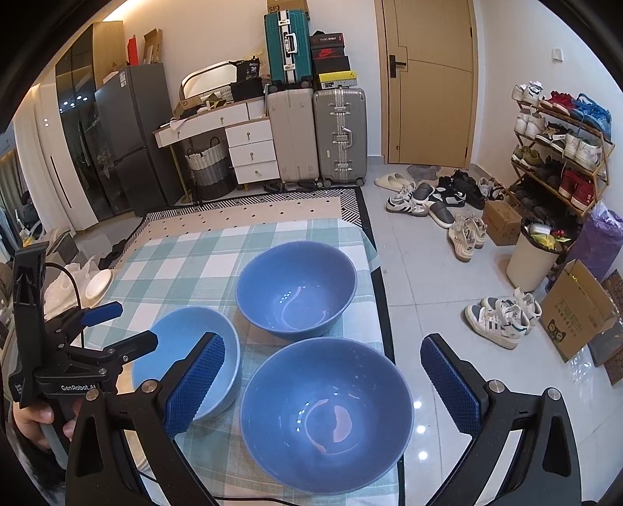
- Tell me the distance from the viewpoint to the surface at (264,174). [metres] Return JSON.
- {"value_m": 1.97}
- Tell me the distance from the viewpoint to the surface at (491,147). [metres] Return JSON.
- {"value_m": 1.91}
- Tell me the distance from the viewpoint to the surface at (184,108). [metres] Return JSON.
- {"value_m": 1.48}
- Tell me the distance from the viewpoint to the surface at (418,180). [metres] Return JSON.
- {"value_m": 2.03}
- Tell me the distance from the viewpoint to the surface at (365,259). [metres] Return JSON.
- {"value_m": 0.54}
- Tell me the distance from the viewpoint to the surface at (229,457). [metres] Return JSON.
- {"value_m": 0.25}
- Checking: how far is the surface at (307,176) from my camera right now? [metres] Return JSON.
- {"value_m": 1.97}
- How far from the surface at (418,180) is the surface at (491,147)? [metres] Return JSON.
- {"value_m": 1.13}
